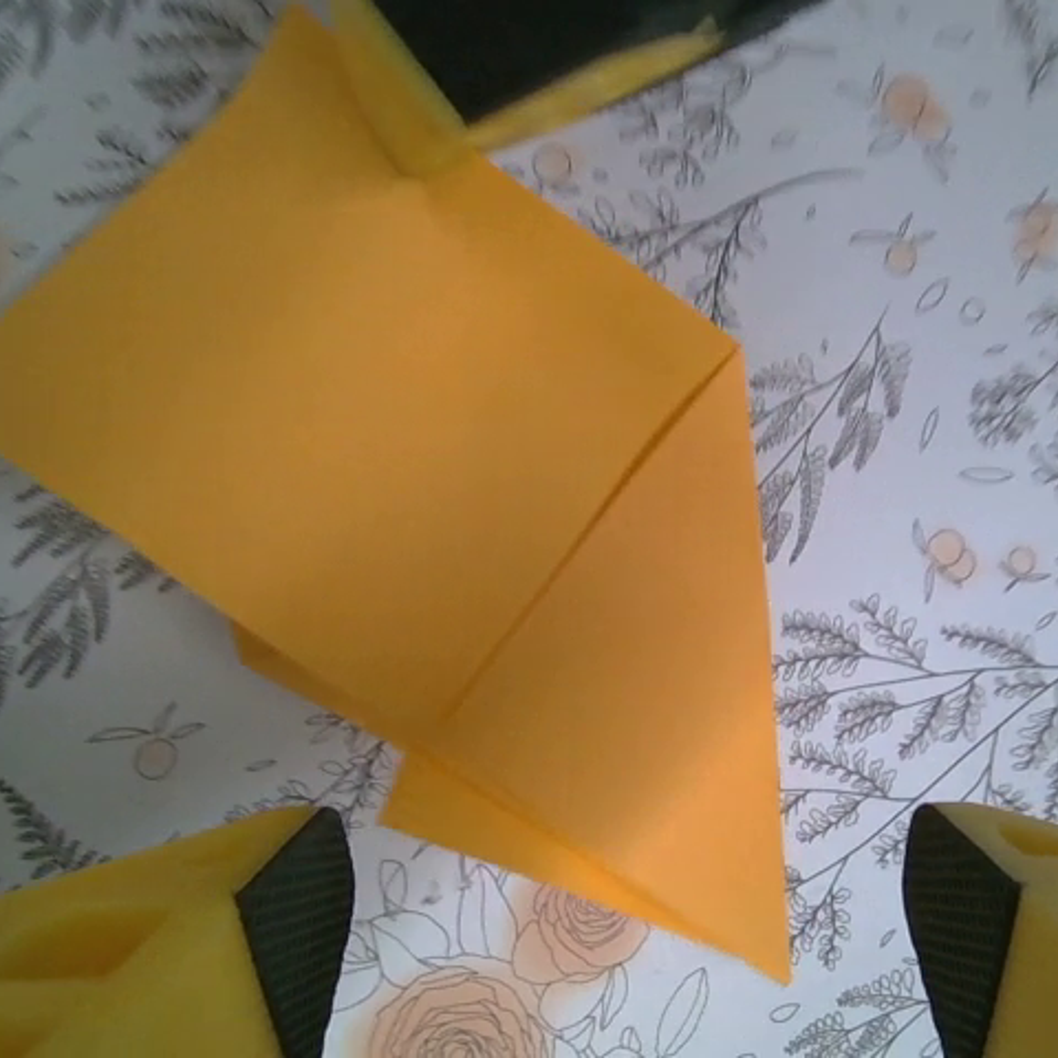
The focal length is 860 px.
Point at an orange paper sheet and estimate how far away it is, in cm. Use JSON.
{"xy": [499, 556], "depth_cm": 15.8}
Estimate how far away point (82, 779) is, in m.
0.178
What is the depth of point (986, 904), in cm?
7.5
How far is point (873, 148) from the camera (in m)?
0.218
